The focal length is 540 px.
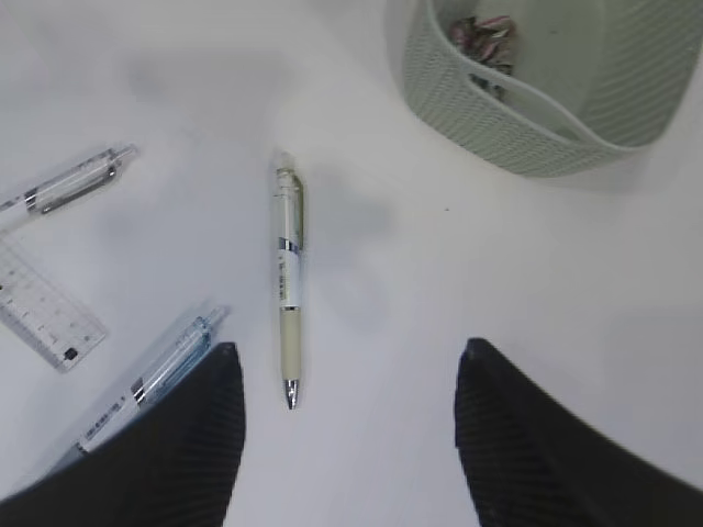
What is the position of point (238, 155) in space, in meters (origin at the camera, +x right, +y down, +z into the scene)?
(-0.069, -0.052, 0.327)

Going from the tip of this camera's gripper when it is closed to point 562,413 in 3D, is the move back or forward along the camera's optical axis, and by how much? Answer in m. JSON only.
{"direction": "back", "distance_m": 0.035}

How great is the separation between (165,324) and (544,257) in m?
0.241

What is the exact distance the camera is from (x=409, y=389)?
32.0 cm

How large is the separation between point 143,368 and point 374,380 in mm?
128

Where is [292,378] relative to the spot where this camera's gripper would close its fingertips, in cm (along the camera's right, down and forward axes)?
(-3.2, 5.0, 17.7)

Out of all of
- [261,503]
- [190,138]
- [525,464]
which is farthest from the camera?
[190,138]

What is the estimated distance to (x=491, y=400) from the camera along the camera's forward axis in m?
0.096

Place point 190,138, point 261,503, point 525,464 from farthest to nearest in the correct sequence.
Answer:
point 190,138 > point 261,503 > point 525,464

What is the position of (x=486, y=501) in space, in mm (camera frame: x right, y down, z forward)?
(25, 49, 102)

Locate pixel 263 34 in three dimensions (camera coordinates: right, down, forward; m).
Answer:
(-0.058, -0.134, 0.350)

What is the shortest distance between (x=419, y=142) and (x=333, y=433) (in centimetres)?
19.0

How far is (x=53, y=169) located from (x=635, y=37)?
0.386 m

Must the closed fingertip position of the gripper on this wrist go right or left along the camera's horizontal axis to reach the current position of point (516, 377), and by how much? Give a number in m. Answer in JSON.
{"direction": "right", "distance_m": 0.031}

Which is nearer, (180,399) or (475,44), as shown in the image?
(180,399)

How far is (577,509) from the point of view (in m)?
0.063

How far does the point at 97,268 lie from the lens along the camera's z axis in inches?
11.60

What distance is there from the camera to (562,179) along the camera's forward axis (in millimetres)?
377

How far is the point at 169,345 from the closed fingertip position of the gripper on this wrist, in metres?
0.201

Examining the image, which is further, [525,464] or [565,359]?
[565,359]

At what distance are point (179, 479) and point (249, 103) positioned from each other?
288mm

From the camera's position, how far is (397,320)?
32.8 centimetres

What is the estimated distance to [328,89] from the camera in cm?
35.2

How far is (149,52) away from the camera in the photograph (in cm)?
33.0

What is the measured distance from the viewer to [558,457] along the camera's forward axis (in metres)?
0.074

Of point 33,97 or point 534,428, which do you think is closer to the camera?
point 534,428

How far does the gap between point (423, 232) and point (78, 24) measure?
0.798 ft
